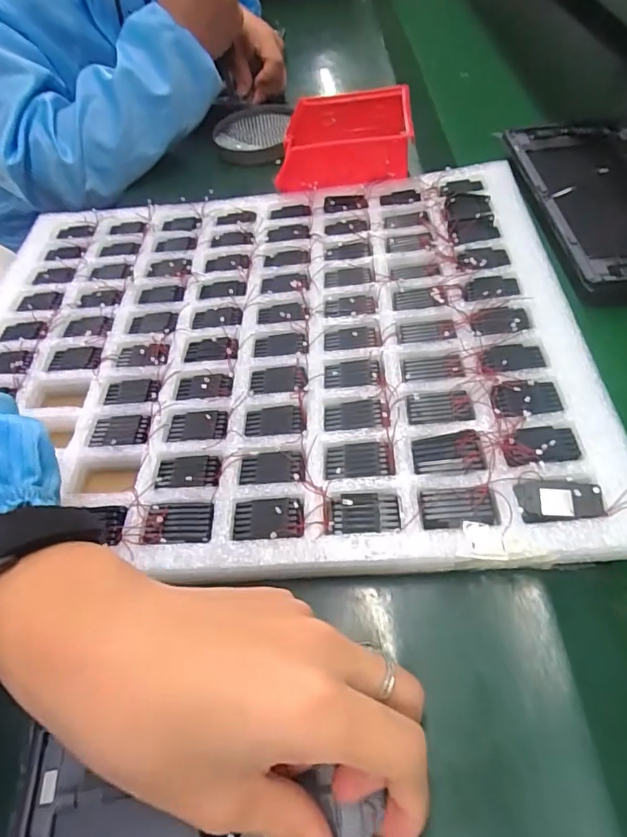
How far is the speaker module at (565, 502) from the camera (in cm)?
26.7
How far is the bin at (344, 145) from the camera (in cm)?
49.6
